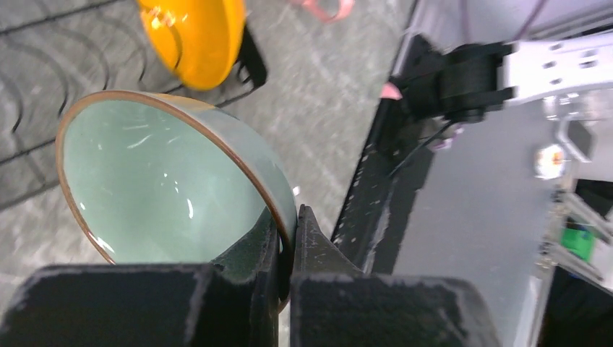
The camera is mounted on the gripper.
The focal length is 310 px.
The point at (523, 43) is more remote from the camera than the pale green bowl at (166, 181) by 16.0 cm.
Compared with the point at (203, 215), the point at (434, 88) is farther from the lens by 23.5 cm.
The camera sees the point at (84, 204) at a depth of 14.7 cm.
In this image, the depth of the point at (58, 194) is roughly 28.4 cm.
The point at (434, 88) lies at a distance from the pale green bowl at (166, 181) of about 36.1 cm.
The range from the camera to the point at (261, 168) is 11.0 cm.
